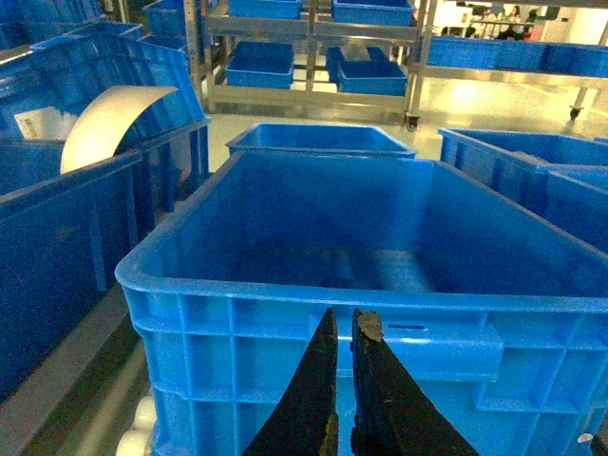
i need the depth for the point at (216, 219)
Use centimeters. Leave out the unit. 39.7
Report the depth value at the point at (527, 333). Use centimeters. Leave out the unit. 21.2
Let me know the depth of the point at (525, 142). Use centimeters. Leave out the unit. 101.5
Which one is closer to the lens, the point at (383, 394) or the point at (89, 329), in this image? point at (383, 394)
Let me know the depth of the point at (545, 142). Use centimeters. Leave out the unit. 101.8
